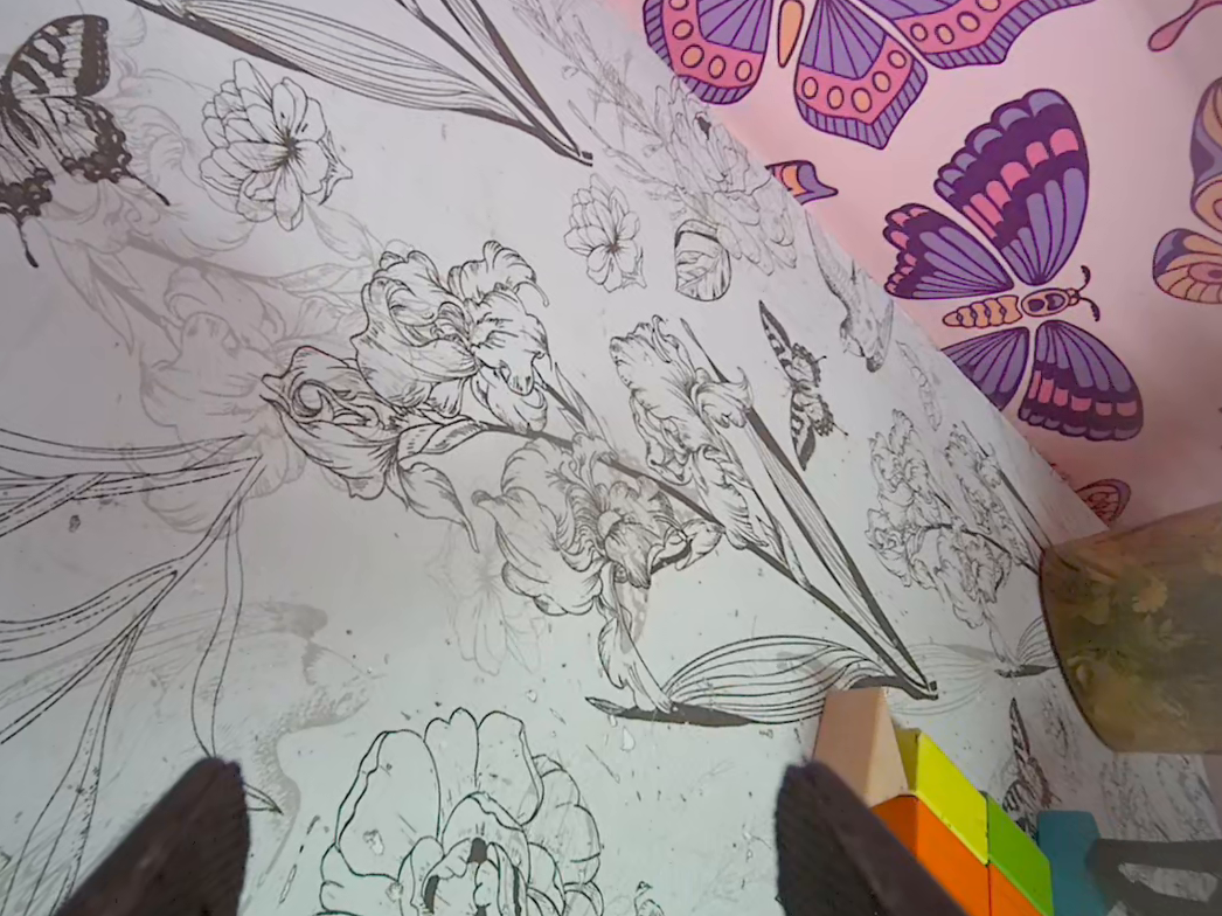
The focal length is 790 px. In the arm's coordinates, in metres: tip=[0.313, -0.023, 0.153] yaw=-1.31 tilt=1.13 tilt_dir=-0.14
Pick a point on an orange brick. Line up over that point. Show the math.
Orange brick: pixel (1011, 897)
Going straight down, the gripper lands at: (151, 825)
Gap right in the picture ~ 0.379 m
Gap up in the picture ~ -0.028 m
Picture right, in the arm's axes = (cos(yaw), sin(yaw)) = (cos(-1.31), sin(-1.31)) = (0.258, -0.966)
Picture up, in the arm's axes = (-sin(yaw), cos(yaw)) = (0.966, 0.258)
Move = gap right * picture right + gap up * picture up = 0.379 * (0.258, -0.966) + (-0.028) * (0.966, 0.258) = (0.071, -0.373) m
New position = tip + move = (0.313, -0.023) + (0.071, -0.373) = (0.384, -0.396) m
Distance to move = sqrt(0.071**2 + (-0.373)**2) = 0.380 m
Lined up before the move (within 0.02 m)? 0.380 >= 0.02, so no
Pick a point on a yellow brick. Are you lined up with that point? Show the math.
Yellow brick: pixel (941, 786)
Going straight down, the gripper lands at: (151, 825)
Gap right in the picture ~ 0.335 m
Gap up in the picture ~ 0.014 m
Picture right, in the arm's axes = (cos(yaw), sin(yaw)) = (cos(-1.31), sin(-1.31)) = (0.258, -0.966)
Picture up, in the arm's axes = (-sin(yaw), cos(yaw)) = (0.966, 0.258)
Move = gap right * picture right + gap up * picture up = 0.335 * (0.258, -0.966) + 0.014 * (0.966, 0.258) = (0.100, -0.320) m
New position = tip + move = (0.313, -0.023) + (0.100, -0.320) = (0.413, -0.343) m
Distance to move = sqrt(0.100**2 + (-0.320)**2) = 0.335 m
Lined up (within 0.02 m)? 0.335 >= 0.02, so no
